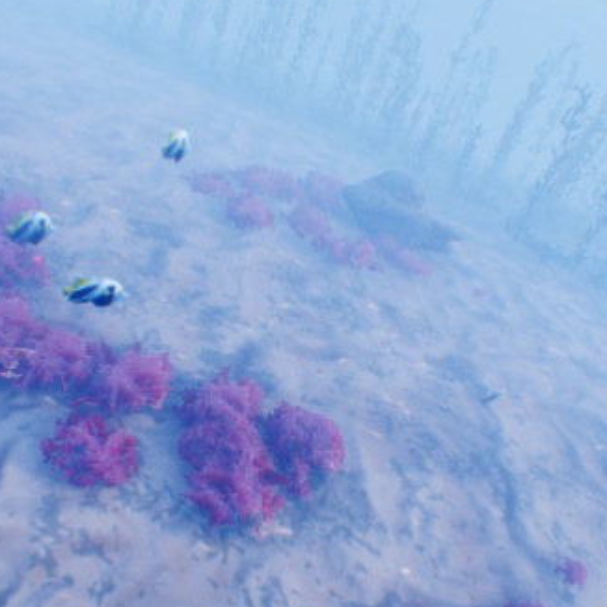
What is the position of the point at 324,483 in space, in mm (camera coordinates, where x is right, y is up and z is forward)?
(312, -2678, 8538)

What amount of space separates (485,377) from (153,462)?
27.6 ft

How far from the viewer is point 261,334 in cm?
1182

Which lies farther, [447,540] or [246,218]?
[246,218]

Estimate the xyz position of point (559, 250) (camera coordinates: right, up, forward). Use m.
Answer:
(11.45, 2.20, 27.52)

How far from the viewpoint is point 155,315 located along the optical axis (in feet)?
36.4

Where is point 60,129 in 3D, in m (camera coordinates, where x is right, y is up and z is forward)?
(-7.43, 5.18, 18.79)

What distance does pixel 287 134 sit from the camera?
96.7ft

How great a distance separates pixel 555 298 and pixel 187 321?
1437cm

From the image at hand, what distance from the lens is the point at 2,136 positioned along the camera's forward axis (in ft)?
54.4

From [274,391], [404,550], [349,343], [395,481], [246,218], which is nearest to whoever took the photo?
[404,550]

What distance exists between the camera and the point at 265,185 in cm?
1991

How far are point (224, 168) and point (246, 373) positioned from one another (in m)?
12.2

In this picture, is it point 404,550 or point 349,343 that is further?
point 349,343

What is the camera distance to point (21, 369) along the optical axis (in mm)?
8220

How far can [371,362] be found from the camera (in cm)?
1233

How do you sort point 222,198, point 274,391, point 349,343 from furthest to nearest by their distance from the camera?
point 222,198 → point 349,343 → point 274,391

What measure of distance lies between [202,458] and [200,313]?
4131mm

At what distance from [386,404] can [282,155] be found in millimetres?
16643

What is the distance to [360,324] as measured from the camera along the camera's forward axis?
45.0ft

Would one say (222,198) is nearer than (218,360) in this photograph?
No

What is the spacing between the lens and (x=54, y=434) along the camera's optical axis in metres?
7.48

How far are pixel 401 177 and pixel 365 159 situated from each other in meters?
10.0
